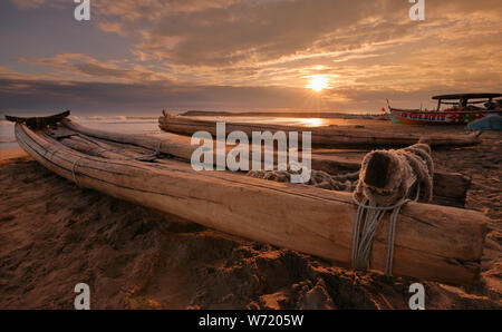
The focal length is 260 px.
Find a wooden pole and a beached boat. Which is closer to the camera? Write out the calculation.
Wooden pole: at (327, 164), depth: about 244.3 cm
Beached boat: at (252, 199), depth: about 148.0 cm
Compare the depths: 148.0 < 244.3
Closer to the camera: beached boat
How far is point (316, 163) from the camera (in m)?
2.484
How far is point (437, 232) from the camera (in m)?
1.175
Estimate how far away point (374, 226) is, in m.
1.249
